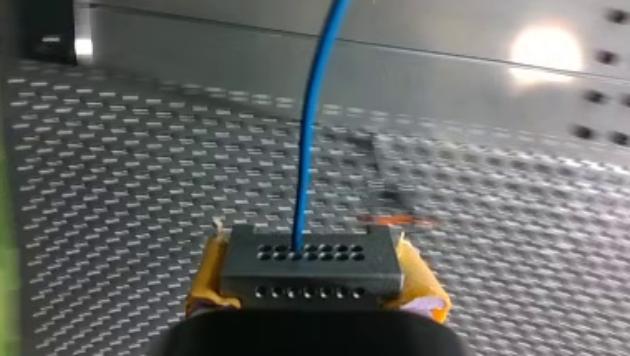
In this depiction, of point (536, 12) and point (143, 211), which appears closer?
point (536, 12)

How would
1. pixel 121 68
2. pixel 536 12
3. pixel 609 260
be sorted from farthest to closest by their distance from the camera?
pixel 609 260 > pixel 121 68 > pixel 536 12

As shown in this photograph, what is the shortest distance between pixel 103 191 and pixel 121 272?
0.279 ft

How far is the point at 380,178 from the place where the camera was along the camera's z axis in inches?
17.19

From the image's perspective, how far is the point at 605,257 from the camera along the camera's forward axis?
44.9cm

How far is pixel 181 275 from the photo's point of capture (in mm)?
481

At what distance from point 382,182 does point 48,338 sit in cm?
38.3

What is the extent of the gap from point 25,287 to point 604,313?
1.832ft

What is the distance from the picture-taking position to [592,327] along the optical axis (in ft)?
1.549

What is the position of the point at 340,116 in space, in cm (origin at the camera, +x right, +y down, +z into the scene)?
(2.2, -5.2, 42.0)

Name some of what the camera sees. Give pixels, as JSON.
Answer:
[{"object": "blue cable", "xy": [307, 129]}, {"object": "connector", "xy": [314, 264]}]

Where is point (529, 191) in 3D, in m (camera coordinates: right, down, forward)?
(0.184, 0.011, 0.434)

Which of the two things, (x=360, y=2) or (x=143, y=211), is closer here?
(x=360, y=2)

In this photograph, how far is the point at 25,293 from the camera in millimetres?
499

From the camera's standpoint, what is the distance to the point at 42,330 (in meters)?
0.513

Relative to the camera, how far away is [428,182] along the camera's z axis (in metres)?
0.436

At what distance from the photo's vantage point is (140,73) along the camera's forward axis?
41.7cm

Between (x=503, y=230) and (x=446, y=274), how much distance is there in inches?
2.51
